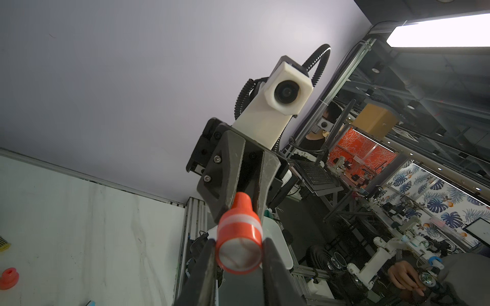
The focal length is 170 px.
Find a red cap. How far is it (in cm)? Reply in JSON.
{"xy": [239, 243], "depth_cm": 8.3}
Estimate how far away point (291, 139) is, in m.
0.755
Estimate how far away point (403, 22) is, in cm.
48.0
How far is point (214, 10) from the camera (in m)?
0.516
